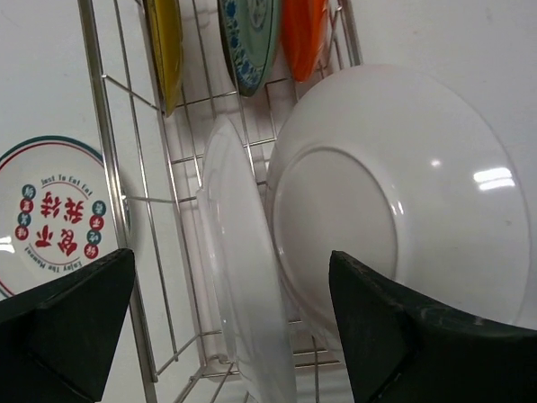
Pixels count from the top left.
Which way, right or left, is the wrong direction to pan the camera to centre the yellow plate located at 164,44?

right

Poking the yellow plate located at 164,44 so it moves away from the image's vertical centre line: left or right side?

right

